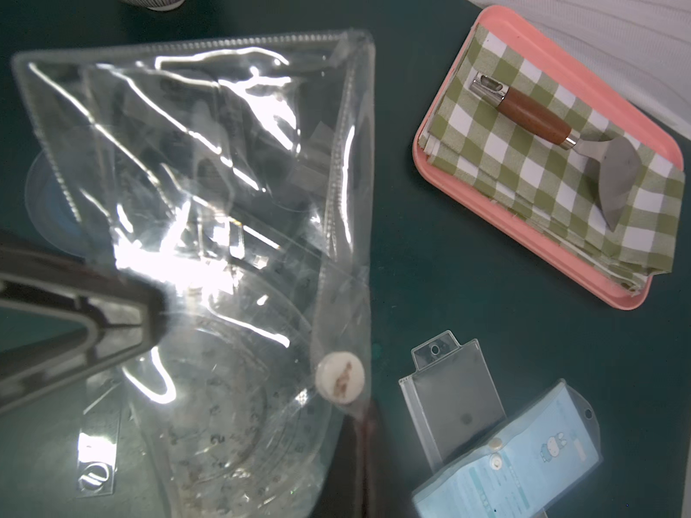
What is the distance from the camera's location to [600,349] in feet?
1.032

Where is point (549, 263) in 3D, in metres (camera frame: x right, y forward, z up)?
(0.228, 0.314, -0.004)

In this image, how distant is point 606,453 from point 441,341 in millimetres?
221

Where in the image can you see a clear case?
(455, 394)

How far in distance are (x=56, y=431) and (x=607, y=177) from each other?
0.550m

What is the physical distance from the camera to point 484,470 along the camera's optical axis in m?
0.269

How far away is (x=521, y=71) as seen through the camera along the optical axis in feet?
1.033

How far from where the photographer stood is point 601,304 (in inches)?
12.63

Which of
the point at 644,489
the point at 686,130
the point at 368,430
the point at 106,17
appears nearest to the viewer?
the point at 368,430

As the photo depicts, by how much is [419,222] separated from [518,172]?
12.6cm

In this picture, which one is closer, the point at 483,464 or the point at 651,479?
the point at 483,464

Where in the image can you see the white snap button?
(340, 375)

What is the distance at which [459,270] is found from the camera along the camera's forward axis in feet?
0.969

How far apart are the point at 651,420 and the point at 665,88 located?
1.234 ft

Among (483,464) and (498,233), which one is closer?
(483,464)

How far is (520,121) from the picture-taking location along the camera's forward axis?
30.2 centimetres

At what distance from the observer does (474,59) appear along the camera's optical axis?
1.003 feet

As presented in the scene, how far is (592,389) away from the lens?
1.010 feet

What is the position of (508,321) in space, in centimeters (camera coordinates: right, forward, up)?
(17.2, 29.9, -6.1)

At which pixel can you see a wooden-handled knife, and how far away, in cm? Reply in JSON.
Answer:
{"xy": [530, 114], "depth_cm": 29.5}

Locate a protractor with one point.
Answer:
(248,402)
